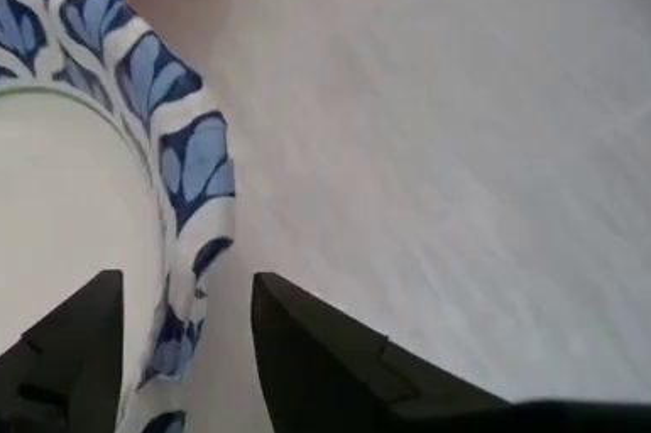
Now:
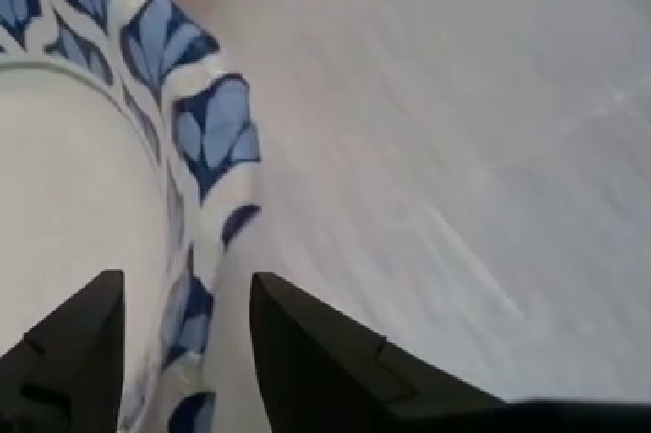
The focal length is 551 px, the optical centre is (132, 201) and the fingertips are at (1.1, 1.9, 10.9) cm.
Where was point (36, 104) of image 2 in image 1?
[48, 120]
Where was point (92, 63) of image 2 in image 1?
[94, 91]
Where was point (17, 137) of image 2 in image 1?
[30, 151]
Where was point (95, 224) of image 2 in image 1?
[98, 237]
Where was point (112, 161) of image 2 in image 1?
[117, 177]
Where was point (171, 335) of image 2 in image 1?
[148, 357]
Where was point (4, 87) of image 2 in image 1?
[16, 109]
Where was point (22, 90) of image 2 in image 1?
[33, 112]
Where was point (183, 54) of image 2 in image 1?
[168, 92]
